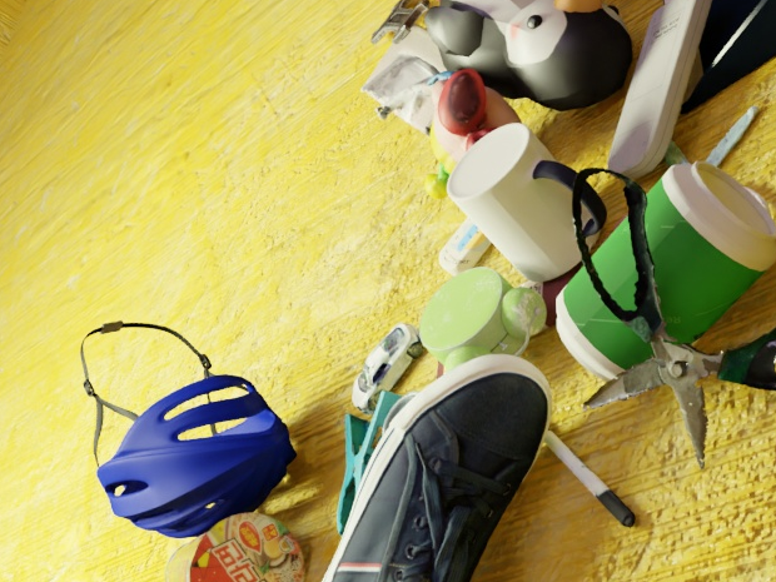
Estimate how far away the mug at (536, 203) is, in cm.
86.9
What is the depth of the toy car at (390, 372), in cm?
100.4
